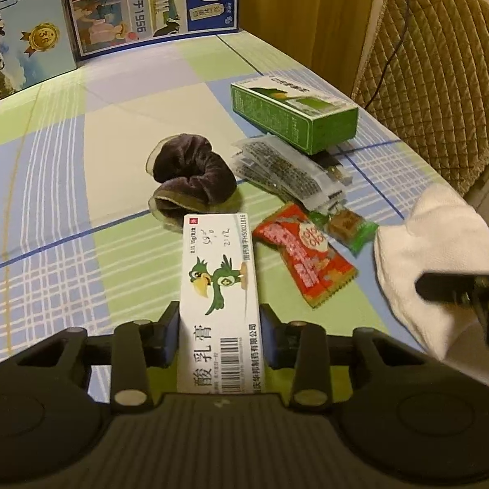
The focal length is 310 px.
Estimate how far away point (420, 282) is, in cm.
15.1
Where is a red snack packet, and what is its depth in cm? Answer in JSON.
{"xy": [320, 272], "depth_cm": 18.0}
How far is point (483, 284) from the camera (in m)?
0.112
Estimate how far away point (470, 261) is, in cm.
13.4
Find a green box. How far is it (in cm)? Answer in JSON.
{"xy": [311, 119], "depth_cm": 20.7}
